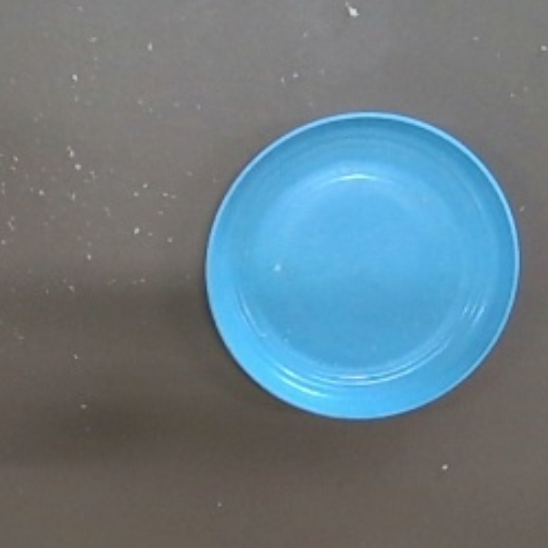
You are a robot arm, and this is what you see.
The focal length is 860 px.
[INFO] width (the blue plate): 7.7 inches.
[INFO] viewer distance to the blue plate: 22.0 inches.
